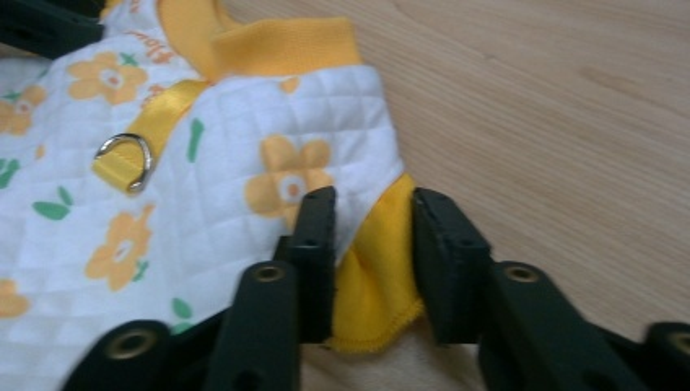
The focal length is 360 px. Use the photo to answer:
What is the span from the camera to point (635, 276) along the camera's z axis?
0.101 meters

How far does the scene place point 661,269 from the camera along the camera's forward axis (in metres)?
0.101

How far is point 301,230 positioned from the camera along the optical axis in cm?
7.4

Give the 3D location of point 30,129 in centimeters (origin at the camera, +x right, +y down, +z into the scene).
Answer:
(-12.7, -2.6, 14.2)

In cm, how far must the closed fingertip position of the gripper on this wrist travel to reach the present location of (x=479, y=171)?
4.3

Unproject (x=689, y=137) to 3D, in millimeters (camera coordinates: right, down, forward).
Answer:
(118, -20, 120)

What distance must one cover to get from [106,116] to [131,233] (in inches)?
2.09

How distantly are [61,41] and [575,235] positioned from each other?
220 millimetres

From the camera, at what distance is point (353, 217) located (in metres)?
0.090

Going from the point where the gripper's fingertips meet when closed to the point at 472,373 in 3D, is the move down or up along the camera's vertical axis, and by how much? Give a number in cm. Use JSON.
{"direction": "down", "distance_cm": 4.1}

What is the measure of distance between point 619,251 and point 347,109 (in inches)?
3.58

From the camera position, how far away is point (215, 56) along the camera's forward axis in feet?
0.371

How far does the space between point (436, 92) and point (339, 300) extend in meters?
0.099

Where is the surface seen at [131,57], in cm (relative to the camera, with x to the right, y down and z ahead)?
(-9.0, -5.8, 14.8)

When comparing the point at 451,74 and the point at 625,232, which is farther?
the point at 451,74

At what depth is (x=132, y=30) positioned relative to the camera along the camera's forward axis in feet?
0.524

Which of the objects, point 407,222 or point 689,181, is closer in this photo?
point 407,222

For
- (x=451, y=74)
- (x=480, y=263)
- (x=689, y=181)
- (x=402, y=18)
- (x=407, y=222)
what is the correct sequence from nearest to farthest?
(x=480, y=263) → (x=407, y=222) → (x=689, y=181) → (x=451, y=74) → (x=402, y=18)

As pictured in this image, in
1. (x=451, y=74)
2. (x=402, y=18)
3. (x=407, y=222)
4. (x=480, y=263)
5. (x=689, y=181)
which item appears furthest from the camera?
(x=402, y=18)

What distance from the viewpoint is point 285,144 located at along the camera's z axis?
0.090 metres

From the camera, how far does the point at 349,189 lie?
3.68 inches

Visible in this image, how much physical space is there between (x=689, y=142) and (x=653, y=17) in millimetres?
68

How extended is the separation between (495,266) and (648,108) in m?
0.110

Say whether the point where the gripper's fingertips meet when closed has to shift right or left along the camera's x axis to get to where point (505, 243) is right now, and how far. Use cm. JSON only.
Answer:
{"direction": "right", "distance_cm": 4.1}

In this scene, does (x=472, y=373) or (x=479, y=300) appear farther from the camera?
(x=472, y=373)

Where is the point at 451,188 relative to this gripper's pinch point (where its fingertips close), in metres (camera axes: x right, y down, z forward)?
(0.028, -0.009, 0.010)

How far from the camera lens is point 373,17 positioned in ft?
0.576
